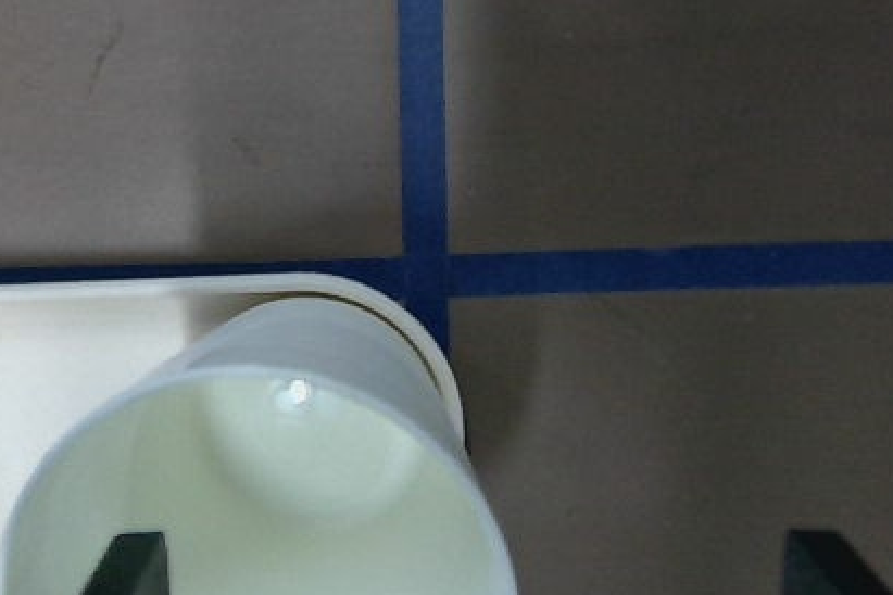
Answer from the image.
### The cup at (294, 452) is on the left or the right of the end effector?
left

